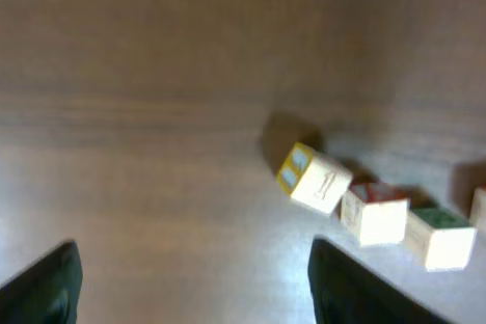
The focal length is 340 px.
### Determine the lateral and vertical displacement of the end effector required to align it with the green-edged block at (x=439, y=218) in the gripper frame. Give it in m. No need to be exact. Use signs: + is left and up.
-0.18, -0.09

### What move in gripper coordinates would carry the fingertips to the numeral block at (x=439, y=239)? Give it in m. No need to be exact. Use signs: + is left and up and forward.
-0.17, -0.09, 0.10

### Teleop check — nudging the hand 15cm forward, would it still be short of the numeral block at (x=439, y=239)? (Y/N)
N

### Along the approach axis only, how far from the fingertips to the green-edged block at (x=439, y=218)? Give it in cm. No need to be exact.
12

